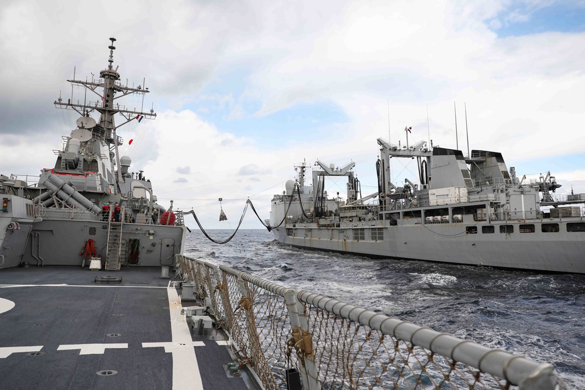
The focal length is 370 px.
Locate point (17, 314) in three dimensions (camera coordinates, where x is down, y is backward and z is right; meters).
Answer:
(2.09, -6.39, -4.78)

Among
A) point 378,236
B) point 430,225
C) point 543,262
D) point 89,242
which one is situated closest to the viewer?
point 89,242

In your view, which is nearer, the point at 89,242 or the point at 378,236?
the point at 89,242

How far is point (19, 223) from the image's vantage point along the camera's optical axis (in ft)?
40.0

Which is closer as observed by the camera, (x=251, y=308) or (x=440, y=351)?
(x=440, y=351)

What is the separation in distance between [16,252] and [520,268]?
24.8 metres

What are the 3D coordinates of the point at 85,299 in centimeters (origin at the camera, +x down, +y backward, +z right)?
(227, -799, -452)

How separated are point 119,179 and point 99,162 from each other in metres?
4.45

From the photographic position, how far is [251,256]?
1481 inches

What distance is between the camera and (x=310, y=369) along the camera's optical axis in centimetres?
278

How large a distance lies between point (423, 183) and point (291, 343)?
107 ft

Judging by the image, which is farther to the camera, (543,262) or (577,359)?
(543,262)

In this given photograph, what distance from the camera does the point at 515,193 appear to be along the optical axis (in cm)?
2575

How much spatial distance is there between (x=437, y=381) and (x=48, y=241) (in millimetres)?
13611

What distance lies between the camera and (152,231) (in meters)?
14.6

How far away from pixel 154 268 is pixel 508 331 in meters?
12.1

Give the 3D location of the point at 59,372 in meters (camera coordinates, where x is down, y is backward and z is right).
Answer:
(1.97, -4.09, -2.59)

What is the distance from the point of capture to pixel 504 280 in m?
19.2

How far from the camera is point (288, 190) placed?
52500mm

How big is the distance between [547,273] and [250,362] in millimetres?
22175

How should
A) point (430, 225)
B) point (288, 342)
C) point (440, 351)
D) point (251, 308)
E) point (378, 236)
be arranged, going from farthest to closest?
1. point (378, 236)
2. point (430, 225)
3. point (251, 308)
4. point (288, 342)
5. point (440, 351)

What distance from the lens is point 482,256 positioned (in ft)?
76.4

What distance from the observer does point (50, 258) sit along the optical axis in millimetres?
13680
